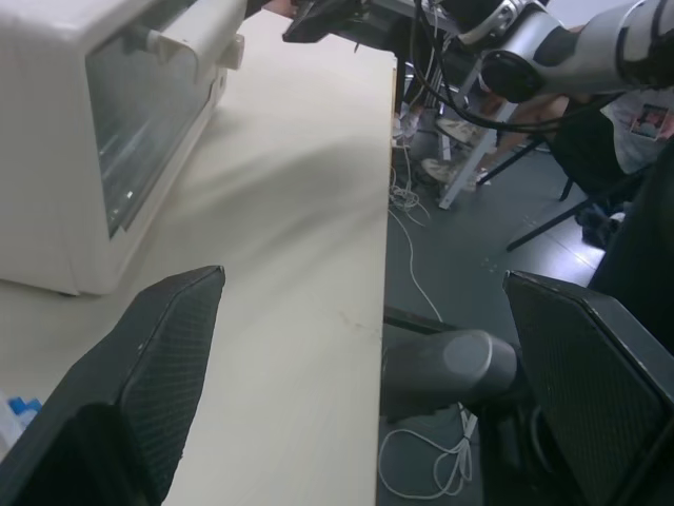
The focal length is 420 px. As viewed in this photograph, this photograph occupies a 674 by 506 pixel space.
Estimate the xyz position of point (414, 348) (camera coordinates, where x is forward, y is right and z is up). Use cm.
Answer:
(56.8, 10.8, -12.8)

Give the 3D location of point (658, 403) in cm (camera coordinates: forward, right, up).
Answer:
(5.7, 4.5, -2.1)

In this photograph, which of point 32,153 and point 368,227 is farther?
point 368,227

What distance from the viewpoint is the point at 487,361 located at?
1.600 feet

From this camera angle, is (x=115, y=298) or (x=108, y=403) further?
(x=115, y=298)

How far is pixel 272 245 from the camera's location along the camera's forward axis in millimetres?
347

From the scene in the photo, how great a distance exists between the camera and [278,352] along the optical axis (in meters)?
0.28

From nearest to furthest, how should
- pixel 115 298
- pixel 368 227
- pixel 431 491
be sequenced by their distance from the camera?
pixel 115 298 → pixel 368 227 → pixel 431 491

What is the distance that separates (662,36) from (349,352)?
1.095 ft

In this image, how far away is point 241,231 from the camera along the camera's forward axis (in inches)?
13.78

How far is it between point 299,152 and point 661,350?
40.9cm

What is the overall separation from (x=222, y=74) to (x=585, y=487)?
45.3 cm

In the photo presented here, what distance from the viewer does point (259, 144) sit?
1.428 ft

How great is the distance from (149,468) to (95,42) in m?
0.17

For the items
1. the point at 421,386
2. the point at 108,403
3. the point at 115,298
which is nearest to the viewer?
the point at 108,403

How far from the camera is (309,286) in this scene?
0.33 m

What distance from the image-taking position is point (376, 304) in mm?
331

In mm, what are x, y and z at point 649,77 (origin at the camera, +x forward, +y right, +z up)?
(329, 253, 143)

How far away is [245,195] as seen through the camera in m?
0.38

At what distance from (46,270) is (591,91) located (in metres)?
0.45

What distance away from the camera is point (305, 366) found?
283 mm

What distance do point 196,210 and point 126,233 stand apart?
0.292ft
